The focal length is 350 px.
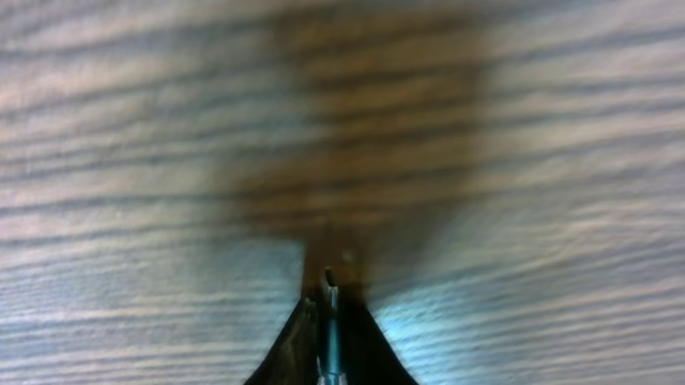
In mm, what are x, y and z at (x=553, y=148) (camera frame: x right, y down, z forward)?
(47, -9, 76)

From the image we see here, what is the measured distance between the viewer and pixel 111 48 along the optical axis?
7.1cm

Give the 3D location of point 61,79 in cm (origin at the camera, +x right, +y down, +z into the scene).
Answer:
(-6.0, -2.4, 7.4)

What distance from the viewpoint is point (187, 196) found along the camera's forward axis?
3.31 inches

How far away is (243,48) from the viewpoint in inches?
2.75

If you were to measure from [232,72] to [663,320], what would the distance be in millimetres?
128

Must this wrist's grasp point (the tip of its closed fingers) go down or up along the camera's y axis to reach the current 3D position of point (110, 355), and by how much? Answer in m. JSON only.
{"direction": "down", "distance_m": 0.017}

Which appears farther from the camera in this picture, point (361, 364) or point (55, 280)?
point (55, 280)

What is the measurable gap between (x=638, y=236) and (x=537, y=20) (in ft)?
0.193

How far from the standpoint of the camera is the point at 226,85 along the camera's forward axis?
2.87 inches

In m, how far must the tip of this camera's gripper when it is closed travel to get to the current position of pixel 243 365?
0.038

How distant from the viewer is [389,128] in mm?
75

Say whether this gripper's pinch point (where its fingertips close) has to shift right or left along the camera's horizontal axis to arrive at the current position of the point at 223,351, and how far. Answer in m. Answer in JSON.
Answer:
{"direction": "left", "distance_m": 0.035}

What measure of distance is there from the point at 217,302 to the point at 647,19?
0.382 feet

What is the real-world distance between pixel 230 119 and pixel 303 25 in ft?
0.082

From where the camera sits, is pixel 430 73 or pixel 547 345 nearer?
pixel 430 73

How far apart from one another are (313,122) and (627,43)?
6.4 cm

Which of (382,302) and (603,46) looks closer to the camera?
(603,46)

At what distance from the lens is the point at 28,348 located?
0.355 ft

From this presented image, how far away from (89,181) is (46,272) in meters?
0.035

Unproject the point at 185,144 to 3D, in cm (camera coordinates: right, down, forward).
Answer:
(-3.5, -1.0, 7.9)

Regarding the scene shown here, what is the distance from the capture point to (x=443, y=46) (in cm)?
6.8

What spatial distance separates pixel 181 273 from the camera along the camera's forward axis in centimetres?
9.4

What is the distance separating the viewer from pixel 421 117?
2.91 inches

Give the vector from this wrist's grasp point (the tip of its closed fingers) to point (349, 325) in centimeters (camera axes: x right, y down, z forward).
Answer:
(0.3, 0.0, -0.5)
